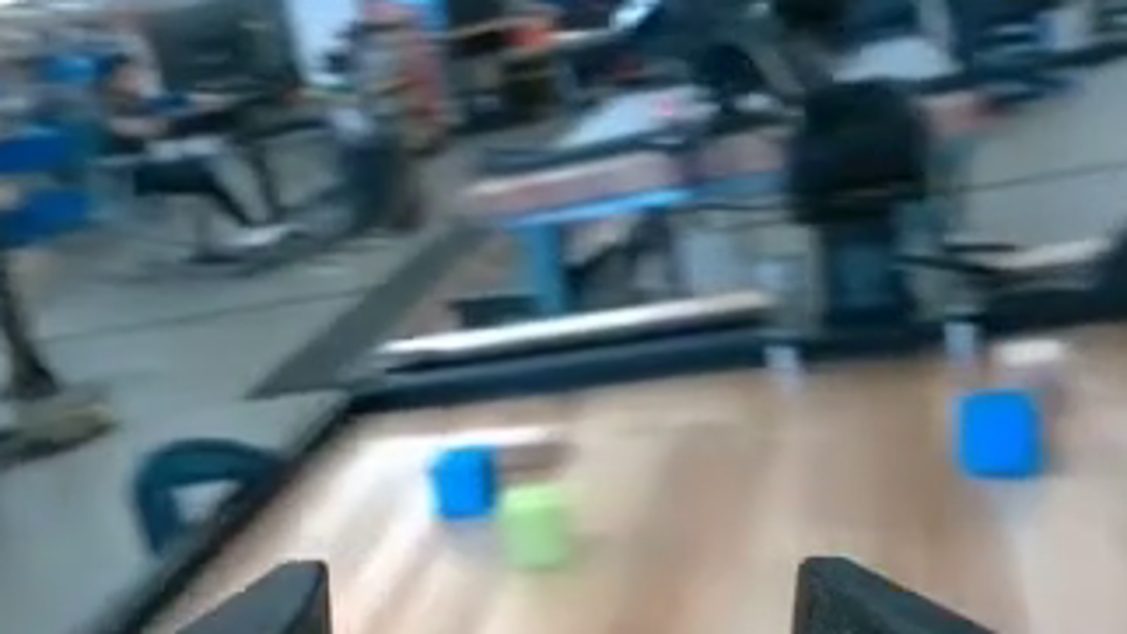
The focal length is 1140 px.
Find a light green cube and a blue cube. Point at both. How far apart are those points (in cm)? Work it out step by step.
Light green cube: at (533, 513), depth ≈ 55.1 cm
Blue cube: at (1002, 415), depth ≈ 53.0 cm
Offset in the image plane ≈ 22.4 cm
Depth offset = 55.1 - 53.0 = 2.1 cm
Total distance = √(offset in the image plane² + depth offset²) = √(22.4² + 2.1²) = 22.5 cm
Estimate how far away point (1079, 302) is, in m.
0.675
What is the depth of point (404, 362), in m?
0.896
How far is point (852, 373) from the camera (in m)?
0.697
